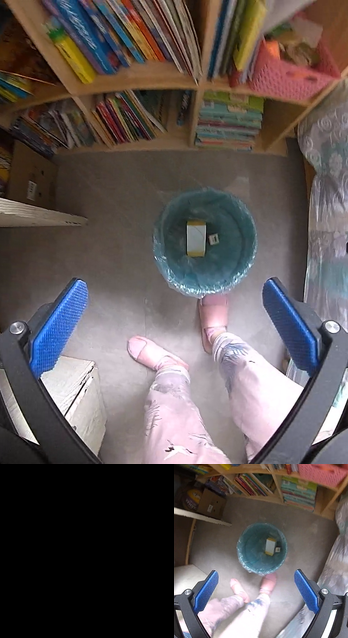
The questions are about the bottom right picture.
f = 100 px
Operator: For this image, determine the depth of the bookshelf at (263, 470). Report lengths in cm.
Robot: Looks like 32.5 cm.
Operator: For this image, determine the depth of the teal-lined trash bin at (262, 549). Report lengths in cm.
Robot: Looks like 66.4 cm.
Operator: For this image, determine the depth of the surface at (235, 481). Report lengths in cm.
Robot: Looks like 49.9 cm.
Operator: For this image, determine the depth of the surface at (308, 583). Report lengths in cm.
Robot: Looks like 8.2 cm.
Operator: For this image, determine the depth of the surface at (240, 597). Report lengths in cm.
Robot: Looks like 75.6 cm.
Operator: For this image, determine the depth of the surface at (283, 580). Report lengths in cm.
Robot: Looks like 70.1 cm.
